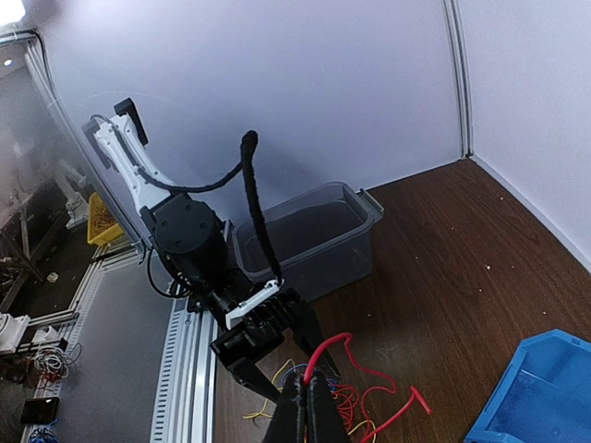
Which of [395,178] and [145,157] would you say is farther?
[395,178]

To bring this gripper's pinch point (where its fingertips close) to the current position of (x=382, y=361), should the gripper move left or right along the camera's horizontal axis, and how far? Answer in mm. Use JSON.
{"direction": "right", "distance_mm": 124}

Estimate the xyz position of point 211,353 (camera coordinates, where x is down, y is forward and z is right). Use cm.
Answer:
(25.3, 53.8, -16.8)

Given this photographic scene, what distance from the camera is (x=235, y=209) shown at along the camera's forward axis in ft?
2.830

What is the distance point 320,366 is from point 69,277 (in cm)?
316.4

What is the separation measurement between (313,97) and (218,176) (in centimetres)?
31.9

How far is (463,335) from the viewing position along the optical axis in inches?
16.52

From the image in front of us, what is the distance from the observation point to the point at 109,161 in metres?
0.435

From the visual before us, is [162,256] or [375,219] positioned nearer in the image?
[162,256]

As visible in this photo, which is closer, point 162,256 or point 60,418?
point 162,256

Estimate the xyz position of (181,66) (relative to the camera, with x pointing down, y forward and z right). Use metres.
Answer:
(-0.351, 0.627, -0.273)

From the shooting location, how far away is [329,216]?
0.650m

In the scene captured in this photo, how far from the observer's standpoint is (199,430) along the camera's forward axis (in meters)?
0.414

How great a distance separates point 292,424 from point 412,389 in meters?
0.389

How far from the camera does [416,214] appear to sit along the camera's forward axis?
66.6cm

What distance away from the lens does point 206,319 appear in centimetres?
60.7

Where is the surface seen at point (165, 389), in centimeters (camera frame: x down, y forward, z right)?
(31.8, 49.2, -25.2)

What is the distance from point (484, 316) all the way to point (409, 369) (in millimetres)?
151

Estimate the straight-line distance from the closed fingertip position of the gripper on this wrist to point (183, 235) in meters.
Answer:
0.200

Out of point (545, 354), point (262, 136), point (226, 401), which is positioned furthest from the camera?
point (262, 136)

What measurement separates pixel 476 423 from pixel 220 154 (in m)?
0.757

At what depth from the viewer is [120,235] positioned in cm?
100.2

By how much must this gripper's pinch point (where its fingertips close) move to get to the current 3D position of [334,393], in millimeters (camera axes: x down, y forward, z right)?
(204, 323, 50)

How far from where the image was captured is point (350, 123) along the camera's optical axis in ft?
2.477

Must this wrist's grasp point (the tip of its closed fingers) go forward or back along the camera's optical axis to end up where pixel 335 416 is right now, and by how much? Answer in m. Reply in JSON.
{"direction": "back", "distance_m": 0.026}

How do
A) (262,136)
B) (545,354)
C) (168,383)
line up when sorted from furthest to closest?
(262,136) → (168,383) → (545,354)

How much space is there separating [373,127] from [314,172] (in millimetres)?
195
